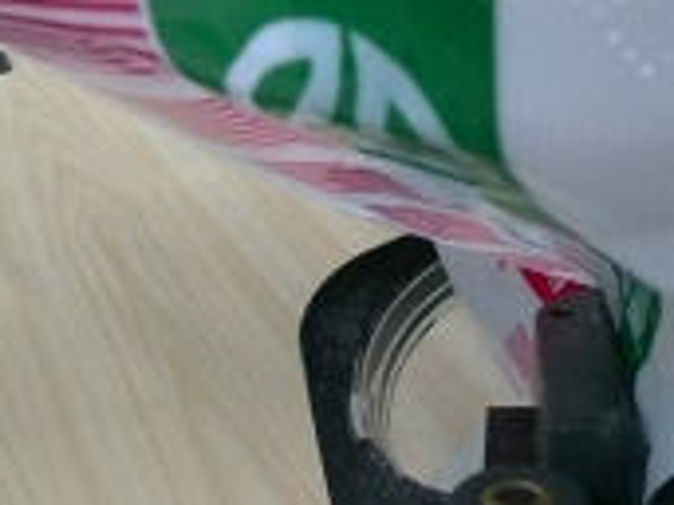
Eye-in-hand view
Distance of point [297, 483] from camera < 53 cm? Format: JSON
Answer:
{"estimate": true}
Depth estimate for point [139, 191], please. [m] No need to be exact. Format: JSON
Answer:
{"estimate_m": 0.38}
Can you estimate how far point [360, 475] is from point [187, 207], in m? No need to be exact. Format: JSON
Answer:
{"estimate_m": 0.24}
